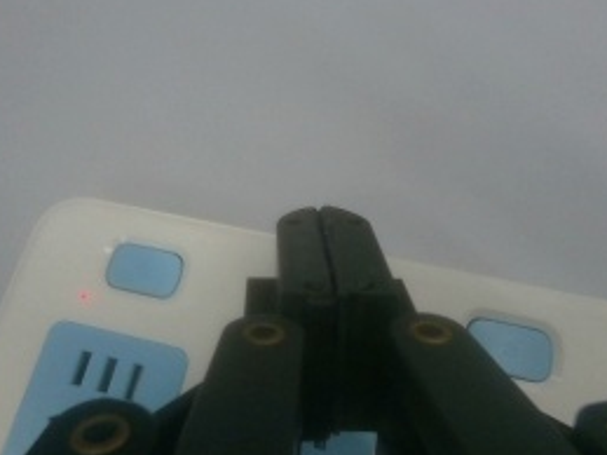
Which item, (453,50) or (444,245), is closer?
(444,245)

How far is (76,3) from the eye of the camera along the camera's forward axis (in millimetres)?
189

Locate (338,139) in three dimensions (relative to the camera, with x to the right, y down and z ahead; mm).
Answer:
(11, -29, 167)

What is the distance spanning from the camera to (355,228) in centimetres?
10.0

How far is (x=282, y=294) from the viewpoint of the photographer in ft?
0.260

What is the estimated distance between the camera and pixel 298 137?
0.167m

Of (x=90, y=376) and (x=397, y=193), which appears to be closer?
(x=90, y=376)

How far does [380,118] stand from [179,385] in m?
0.106

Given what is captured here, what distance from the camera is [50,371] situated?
0.367 ft

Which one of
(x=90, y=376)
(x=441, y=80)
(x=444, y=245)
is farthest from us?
(x=441, y=80)

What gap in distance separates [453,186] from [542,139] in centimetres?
3.4

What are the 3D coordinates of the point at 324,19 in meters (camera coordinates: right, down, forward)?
(0.008, -0.076, 0.184)

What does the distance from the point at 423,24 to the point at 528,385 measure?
12.8 centimetres

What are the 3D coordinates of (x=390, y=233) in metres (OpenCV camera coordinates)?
(0.026, 0.002, 0.156)

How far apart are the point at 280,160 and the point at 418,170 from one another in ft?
0.144

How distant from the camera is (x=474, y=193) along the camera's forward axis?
0.160 m

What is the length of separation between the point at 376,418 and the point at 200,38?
0.149 m

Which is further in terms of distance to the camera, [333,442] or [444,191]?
[444,191]

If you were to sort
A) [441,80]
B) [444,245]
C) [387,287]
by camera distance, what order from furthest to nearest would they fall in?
1. [441,80]
2. [444,245]
3. [387,287]

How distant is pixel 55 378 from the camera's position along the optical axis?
112 mm

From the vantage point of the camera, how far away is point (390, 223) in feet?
0.514

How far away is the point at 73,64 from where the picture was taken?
178mm

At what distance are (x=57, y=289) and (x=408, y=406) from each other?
0.297 feet
